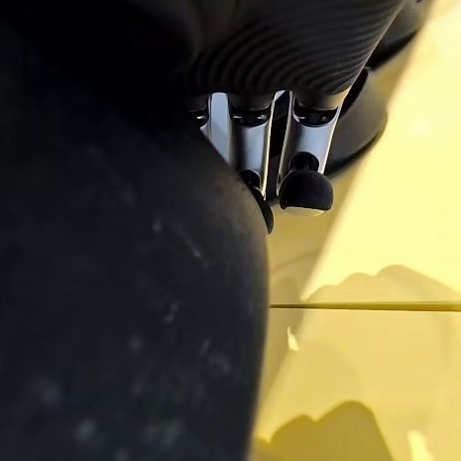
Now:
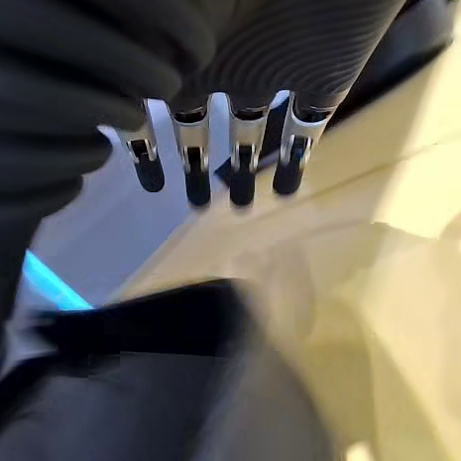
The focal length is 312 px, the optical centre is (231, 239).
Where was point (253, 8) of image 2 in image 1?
on the gripper
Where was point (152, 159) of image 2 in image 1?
moved
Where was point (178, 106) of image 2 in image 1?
on the gripper
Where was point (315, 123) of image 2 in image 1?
on the gripper
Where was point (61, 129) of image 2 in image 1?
on the gripper
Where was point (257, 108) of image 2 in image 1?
on the gripper
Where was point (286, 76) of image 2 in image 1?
on the gripper
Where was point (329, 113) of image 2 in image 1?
on the gripper
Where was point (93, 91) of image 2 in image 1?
on the gripper
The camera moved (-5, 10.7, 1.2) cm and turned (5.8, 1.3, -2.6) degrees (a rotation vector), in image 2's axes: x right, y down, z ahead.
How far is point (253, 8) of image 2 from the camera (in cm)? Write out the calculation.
In image 1: it moves with the camera, so can't triangulate
Depth by eye ≈ 5.8 cm
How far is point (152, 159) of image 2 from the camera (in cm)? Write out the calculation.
In image 1: it moved, so can't triangulate
Depth by eye ≈ 14.9 cm
